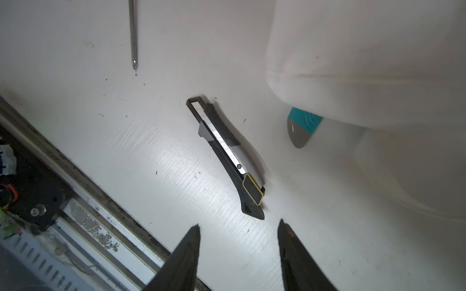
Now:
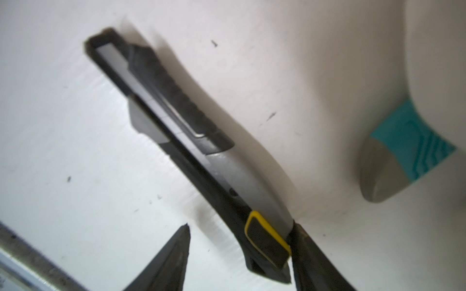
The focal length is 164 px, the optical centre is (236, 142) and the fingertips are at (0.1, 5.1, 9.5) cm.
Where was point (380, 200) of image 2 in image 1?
[302, 146]
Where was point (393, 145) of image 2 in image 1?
[296, 120]
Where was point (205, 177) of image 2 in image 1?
[226, 158]
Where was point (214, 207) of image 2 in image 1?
[228, 173]
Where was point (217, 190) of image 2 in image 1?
[231, 165]
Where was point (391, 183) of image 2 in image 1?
[302, 136]
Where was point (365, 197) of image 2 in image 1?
[295, 146]
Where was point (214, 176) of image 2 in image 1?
[231, 158]
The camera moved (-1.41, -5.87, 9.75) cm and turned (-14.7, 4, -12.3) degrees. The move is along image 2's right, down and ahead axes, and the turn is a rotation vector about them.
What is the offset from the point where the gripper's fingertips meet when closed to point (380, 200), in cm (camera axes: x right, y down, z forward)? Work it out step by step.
Same point in image 1: (302, 146)
Lens distortion: small
With the camera's turn undone = (302, 146) rotated by (14.7, -4, 12.3) degrees = (292, 117)
Disparity in x = 292 - 380 = -88 px
Pixels from centre = 292 - 236 = 56 px
Depth = (focal length * move right - pixels from centre * move ahead) / disparity = (164 * (-1.41) - 56 * 9.75) / (-88) = (-231.24 - 546) / (-88) = -777.24 / (-88) = 8.8 cm
Right of the camera: about 7.8 cm
Down from the camera: about 2.9 cm
From the fingertips = (right, down, depth) - fingertips = (7.8, 2.9, 8.8) - (0.1, 5.1, 9.5) = (7.7, -2.2, -0.7) cm
Between the fingers? no
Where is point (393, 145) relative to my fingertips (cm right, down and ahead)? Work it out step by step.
Same point in image 1: (296, 120)
Lens distortion: small
With the camera's turn undone = (296, 120) rotated by (14.7, -4, 12.3) degrees = (294, 89)
Disparity in x = 294 - 393 = -99 px
Pixels from centre = 294 - 236 = 58 px
Depth = (focal length * move right - pixels from centre * move ahead) / disparity = (164 * (-1.41) - 58 * 9.75) / (-99) = (-231.24 - 565.5) / (-99) = -796.74 / (-99) = 8.0 cm
Right of the camera = (x - centre x) * depth / focal length = (393 - 236) * 8.0 / 164 = 7.7 cm
Down from the camera = (y - centre y) * depth / focal length = (145 - 142) * 8.0 / 164 = 0.1 cm
From the fingertips = (right, down, depth) - fingertips = (7.7, 0.1, 8.0) - (0.1, 5.1, 9.5) = (7.6, -5.0, -1.5) cm
Between the fingers? no
